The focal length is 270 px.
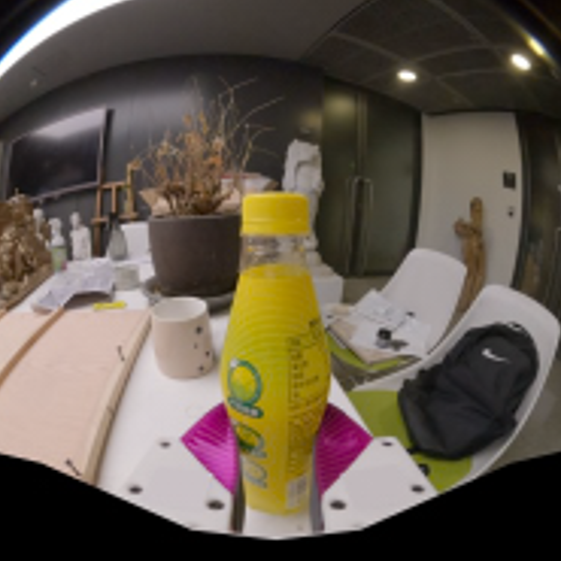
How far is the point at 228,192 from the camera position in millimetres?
595

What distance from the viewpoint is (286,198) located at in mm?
95

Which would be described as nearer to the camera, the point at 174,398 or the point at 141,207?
the point at 174,398

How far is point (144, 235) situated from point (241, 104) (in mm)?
1732

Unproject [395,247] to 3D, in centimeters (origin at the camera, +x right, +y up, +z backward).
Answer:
(168.2, 50.9, -361.5)

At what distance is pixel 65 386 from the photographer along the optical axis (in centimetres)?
26.9

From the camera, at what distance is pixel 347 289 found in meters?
3.099

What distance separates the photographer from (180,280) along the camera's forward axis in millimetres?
541

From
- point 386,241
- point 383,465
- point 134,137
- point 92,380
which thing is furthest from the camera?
point 386,241

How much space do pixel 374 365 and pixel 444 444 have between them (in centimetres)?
40.8

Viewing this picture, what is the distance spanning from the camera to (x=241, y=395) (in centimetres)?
9.9

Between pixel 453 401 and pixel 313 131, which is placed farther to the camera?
pixel 313 131

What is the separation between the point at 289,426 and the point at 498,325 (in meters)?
0.835

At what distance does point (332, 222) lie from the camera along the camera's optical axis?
3.224m

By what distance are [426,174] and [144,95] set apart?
3832 millimetres

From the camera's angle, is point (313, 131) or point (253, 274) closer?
point (253, 274)

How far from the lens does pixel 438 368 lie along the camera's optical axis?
66.7 cm

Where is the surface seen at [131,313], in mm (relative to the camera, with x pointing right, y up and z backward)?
(-330, -69, -521)

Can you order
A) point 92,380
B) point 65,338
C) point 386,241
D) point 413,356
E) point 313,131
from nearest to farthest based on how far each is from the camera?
1. point 92,380
2. point 65,338
3. point 413,356
4. point 313,131
5. point 386,241

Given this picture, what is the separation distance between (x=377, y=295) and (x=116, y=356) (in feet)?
3.992

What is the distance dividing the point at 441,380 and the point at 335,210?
2.829 m

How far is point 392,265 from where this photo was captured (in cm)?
369.9

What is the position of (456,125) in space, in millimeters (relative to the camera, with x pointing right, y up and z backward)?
(2407, 2186, -2513)
